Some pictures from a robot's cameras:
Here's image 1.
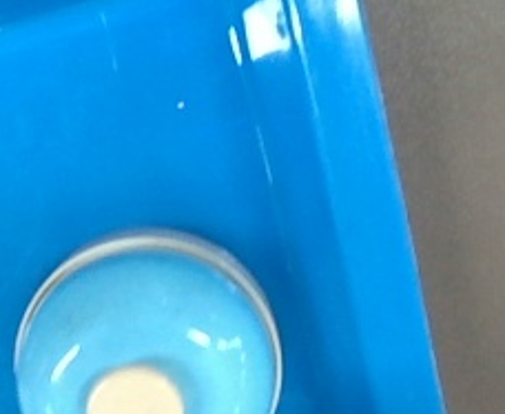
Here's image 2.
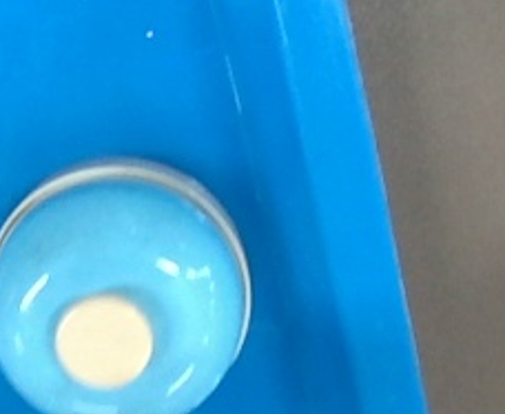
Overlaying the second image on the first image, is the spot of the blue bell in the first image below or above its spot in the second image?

Below.

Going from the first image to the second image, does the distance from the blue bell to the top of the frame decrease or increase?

Decrease.

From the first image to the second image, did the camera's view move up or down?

Down.

